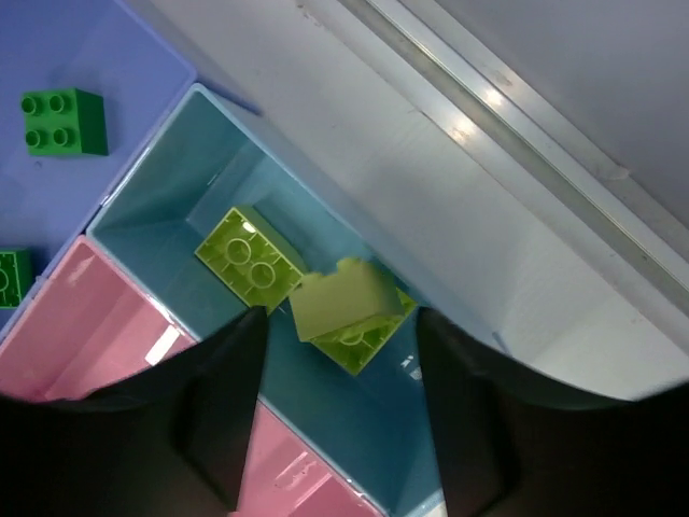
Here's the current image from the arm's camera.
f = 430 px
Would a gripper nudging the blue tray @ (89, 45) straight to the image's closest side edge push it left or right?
left
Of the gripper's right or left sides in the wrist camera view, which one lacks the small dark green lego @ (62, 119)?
right
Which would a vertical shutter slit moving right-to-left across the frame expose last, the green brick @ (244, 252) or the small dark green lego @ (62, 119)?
the small dark green lego
